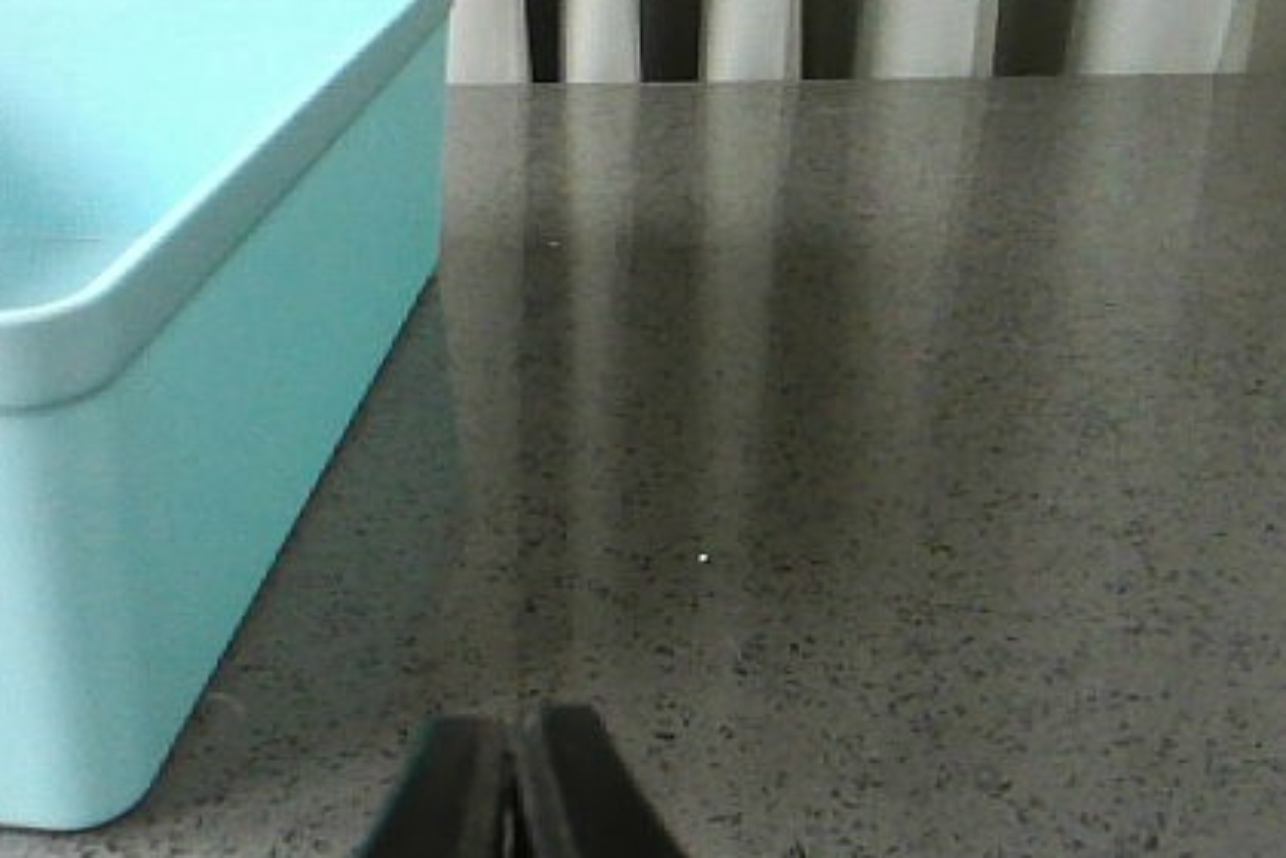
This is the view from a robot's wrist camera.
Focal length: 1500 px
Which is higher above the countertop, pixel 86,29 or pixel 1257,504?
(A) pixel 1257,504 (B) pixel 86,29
(B)
